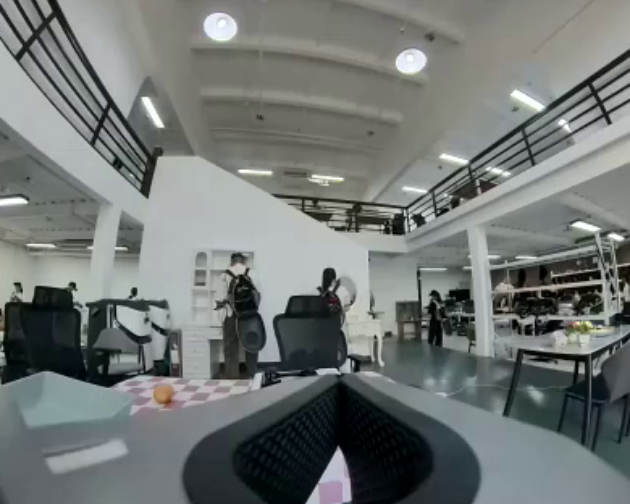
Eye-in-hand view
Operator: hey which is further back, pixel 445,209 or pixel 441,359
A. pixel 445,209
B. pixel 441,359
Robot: A
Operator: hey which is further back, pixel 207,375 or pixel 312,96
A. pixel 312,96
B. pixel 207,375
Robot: A
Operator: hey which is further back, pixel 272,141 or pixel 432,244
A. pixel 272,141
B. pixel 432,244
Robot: A
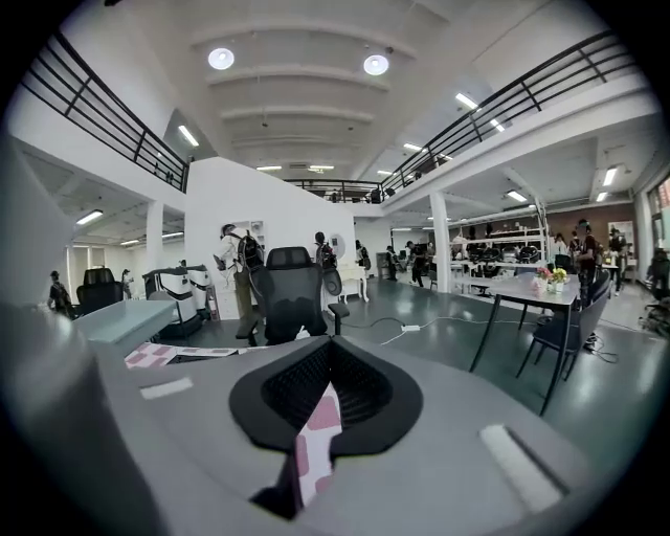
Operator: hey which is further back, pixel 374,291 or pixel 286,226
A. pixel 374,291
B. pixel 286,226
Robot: A
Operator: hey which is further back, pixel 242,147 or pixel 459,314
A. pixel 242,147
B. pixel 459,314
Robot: A
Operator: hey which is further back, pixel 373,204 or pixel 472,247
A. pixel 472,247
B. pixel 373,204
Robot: B
